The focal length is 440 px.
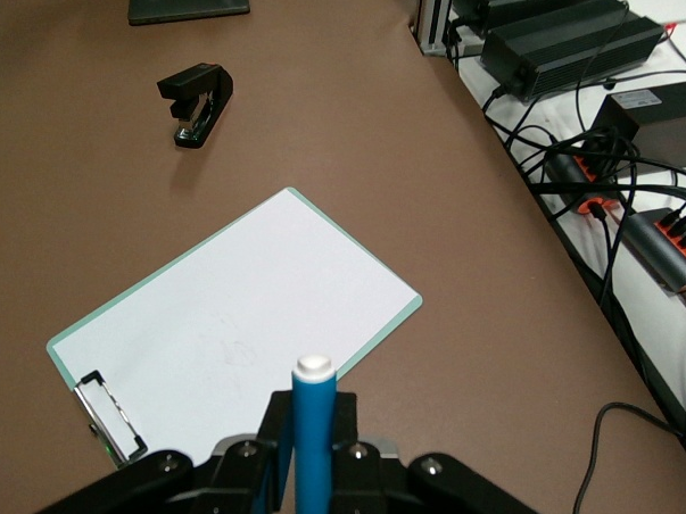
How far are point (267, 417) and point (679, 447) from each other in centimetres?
40.4

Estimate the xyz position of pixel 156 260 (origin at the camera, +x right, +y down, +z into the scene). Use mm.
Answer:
(-206, 5, 485)

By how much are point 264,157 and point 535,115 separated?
390mm

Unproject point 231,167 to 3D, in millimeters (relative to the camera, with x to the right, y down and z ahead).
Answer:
(-143, -115, 567)

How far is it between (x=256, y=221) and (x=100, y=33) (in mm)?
532

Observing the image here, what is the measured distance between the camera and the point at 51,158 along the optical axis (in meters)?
0.581

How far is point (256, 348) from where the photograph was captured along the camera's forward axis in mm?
422

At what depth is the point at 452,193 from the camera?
540 mm

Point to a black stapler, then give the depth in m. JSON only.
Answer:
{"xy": [197, 98], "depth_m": 0.573}

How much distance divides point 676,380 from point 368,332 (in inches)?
11.65

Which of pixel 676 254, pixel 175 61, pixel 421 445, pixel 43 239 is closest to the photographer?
pixel 421 445

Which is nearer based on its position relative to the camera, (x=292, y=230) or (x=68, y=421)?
(x=68, y=421)

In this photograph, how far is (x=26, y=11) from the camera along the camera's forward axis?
0.805 m

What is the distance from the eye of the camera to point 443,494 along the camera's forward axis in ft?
0.328

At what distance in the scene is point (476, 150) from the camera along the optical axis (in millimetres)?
583

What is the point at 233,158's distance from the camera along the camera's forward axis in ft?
1.894

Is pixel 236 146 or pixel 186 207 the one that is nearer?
pixel 186 207

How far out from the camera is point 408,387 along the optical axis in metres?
0.402

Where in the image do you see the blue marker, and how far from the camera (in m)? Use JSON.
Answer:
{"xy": [313, 441], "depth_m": 0.149}
